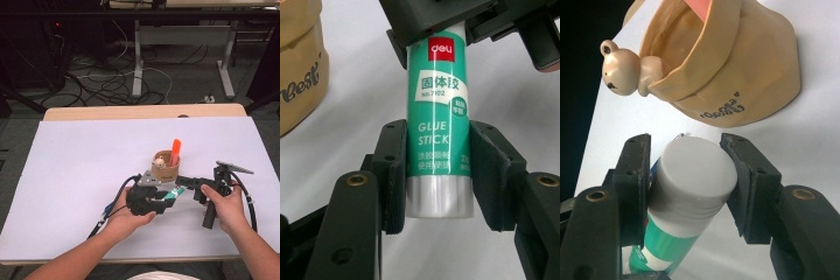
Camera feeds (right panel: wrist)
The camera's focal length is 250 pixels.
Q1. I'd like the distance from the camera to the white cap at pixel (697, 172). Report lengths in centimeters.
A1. 8.2 cm

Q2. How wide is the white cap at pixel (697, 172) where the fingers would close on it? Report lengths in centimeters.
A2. 2.3 cm

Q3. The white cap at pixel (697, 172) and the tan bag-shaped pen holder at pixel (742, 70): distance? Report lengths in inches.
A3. 2.8 in

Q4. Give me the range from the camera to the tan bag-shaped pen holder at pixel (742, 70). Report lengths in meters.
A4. 0.128 m

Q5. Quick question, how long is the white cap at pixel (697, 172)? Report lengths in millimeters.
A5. 34 mm

